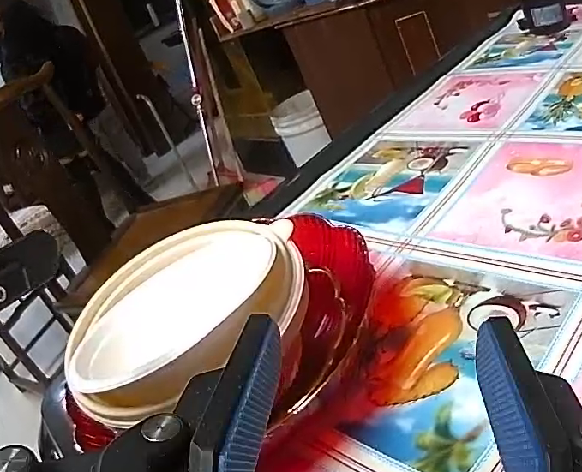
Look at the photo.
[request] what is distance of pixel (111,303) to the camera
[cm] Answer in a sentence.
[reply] Pixel (111,303) lies at roughly 31.8 centimeters from the camera.
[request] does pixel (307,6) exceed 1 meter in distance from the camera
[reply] yes
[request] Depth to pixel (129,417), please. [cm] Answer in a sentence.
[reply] The camera sees pixel (129,417) at a depth of 21.8 centimeters.
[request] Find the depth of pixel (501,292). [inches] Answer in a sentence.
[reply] In this image, the depth of pixel (501,292) is roughly 10.9 inches.
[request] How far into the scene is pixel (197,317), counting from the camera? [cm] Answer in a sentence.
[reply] Looking through the camera, pixel (197,317) is about 25.7 centimeters away.
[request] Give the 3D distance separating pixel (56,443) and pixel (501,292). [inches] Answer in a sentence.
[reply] The distance from pixel (56,443) to pixel (501,292) is 12.5 inches.
